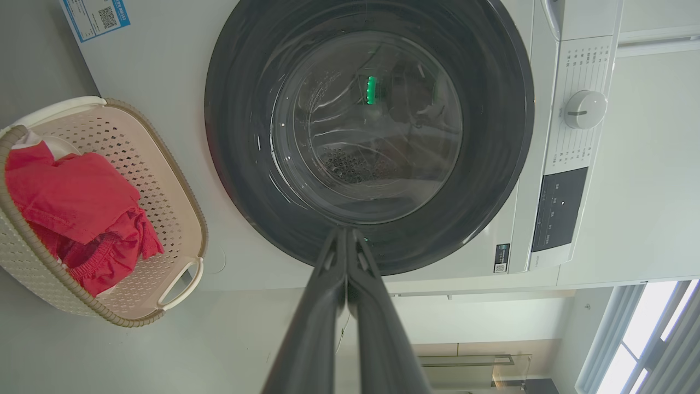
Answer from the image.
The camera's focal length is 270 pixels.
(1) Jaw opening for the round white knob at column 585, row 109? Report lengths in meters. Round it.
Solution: About 0.05 meters.
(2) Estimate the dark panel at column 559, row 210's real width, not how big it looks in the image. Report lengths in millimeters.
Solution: About 61 millimeters.
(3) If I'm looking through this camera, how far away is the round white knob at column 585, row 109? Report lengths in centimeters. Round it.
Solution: About 34 centimeters.
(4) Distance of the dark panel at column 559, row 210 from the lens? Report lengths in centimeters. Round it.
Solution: About 41 centimeters.
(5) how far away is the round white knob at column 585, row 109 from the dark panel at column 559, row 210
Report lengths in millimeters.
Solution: About 152 millimeters.
